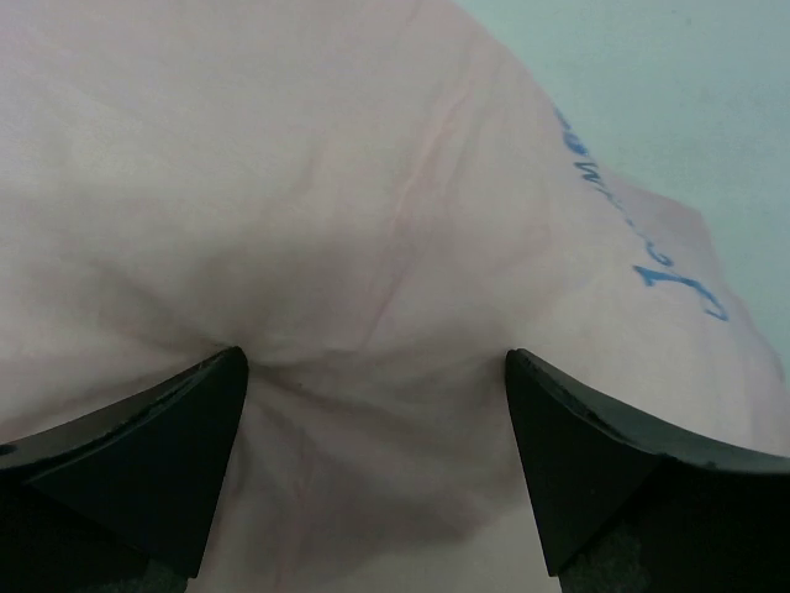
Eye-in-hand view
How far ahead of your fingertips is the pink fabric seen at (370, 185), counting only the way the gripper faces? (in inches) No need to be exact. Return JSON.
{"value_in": 2}
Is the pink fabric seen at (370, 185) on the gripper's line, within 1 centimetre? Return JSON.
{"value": false}
